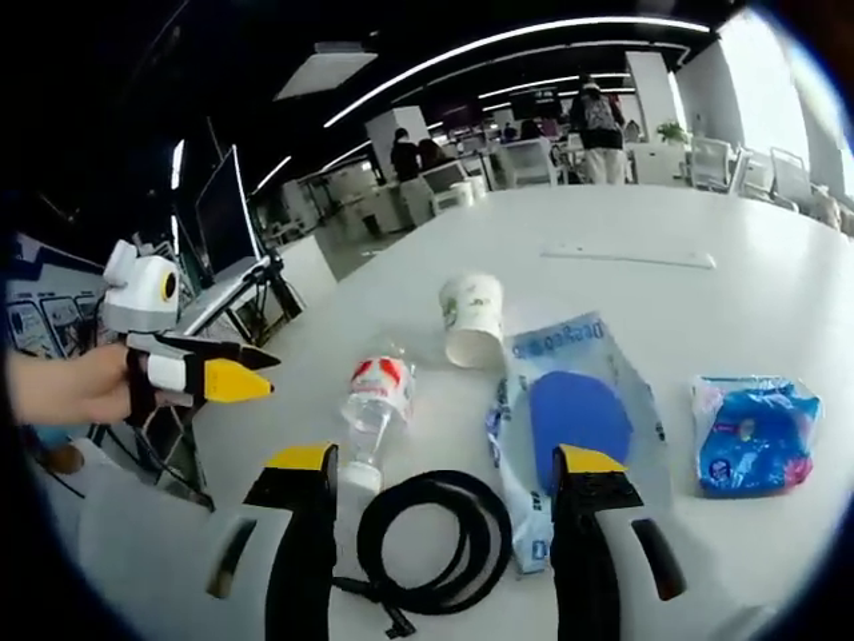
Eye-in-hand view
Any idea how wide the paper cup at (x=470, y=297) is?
5.3 cm
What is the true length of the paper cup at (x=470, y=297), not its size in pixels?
9.5 cm
